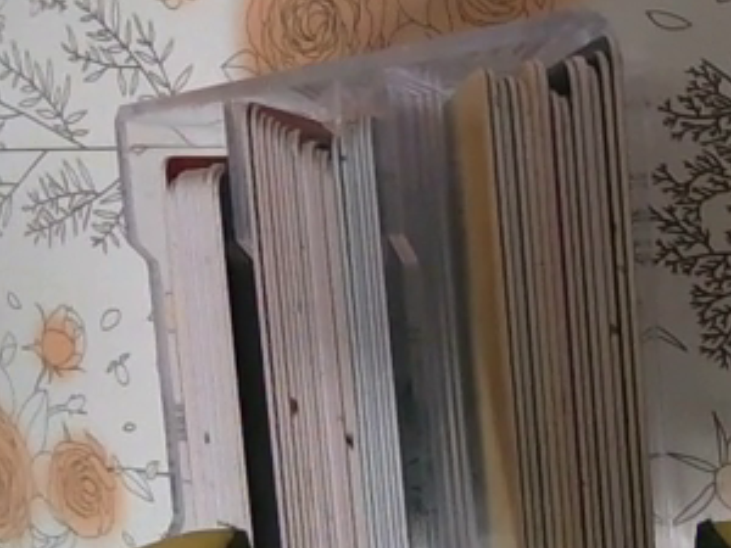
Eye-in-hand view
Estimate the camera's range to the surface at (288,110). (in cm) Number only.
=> 11.9
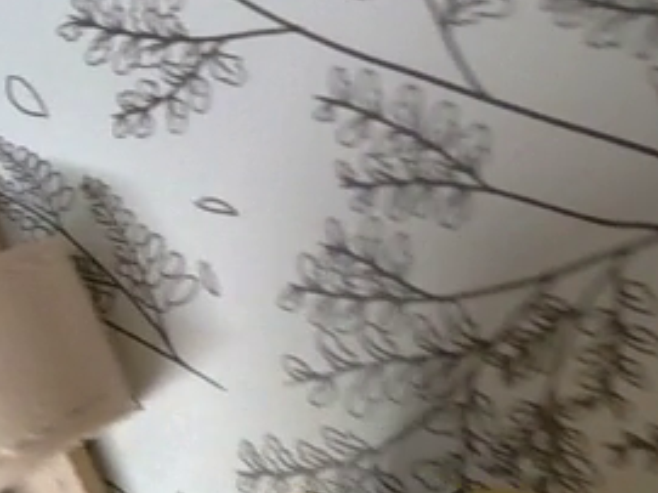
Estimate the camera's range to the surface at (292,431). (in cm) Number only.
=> 10.3
